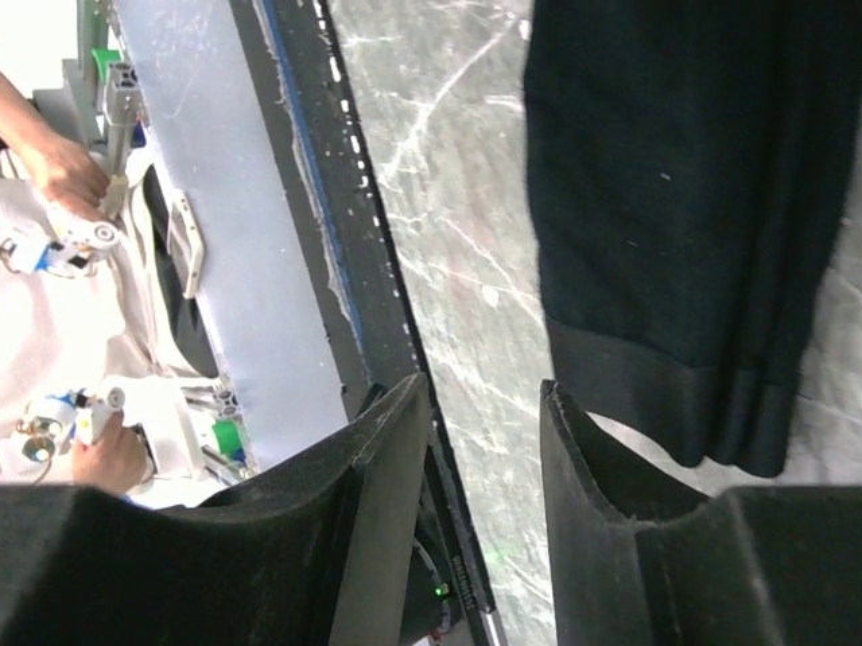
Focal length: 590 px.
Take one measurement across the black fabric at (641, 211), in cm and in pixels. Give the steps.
True size ≈ 8.8 cm
Opposite edges: (529, 195), (834, 241)
Size in pixels = √((834 − 529)² + (241 − 195)²) = 308 px
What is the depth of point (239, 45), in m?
0.403
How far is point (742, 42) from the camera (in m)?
0.127
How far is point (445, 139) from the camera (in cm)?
25.5
